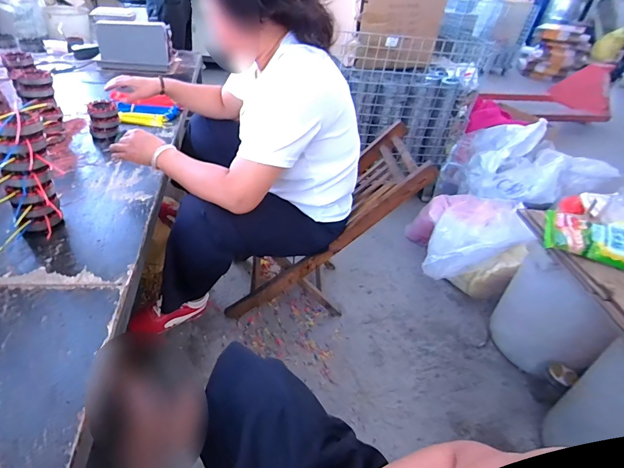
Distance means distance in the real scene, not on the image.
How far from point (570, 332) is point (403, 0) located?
1391 mm

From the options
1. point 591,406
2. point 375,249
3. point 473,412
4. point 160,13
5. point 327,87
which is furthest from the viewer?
point 160,13

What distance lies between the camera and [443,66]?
1.73m

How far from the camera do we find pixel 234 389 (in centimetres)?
56.7

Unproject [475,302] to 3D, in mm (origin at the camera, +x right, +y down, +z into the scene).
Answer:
(621, 262, 1483)

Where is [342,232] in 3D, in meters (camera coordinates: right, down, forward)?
(0.086, -0.004, 1.095)

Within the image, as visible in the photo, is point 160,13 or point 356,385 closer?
point 356,385

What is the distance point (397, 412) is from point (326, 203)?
66.0 cm

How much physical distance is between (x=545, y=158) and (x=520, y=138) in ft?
0.44

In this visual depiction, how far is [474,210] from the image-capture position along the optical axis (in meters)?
1.55

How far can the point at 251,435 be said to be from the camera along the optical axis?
53.8cm

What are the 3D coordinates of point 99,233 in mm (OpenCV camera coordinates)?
(-457, -2, 745)

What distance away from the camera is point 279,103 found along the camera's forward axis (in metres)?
0.84

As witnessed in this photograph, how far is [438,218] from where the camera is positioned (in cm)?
154.0

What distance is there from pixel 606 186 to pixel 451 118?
0.67 meters

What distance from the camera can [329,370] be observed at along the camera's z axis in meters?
1.20

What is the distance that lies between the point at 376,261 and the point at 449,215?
1.124 ft

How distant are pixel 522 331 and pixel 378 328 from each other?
44.0cm

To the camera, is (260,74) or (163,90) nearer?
(260,74)

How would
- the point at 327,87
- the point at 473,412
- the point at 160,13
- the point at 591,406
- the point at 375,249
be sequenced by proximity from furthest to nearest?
the point at 160,13, the point at 375,249, the point at 473,412, the point at 591,406, the point at 327,87

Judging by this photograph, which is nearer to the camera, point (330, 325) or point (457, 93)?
point (330, 325)

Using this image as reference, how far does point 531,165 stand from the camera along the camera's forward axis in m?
1.70

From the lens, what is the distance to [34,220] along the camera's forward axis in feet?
2.31
